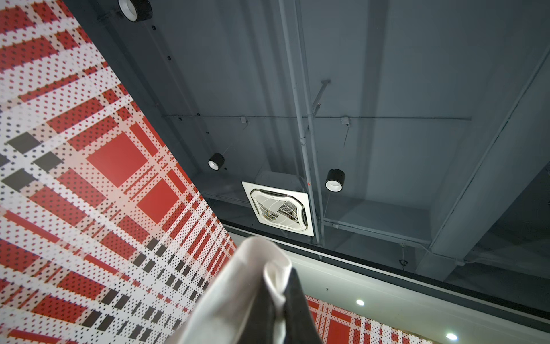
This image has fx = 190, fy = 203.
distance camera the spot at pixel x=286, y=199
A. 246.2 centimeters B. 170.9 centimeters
A. 246.2 centimeters
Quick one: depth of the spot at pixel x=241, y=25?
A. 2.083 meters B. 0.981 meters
A. 2.083 meters
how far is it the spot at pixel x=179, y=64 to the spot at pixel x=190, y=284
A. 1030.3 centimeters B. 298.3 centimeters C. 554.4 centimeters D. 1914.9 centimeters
B. 298.3 centimeters
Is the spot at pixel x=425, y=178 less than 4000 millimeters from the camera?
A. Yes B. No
A. Yes
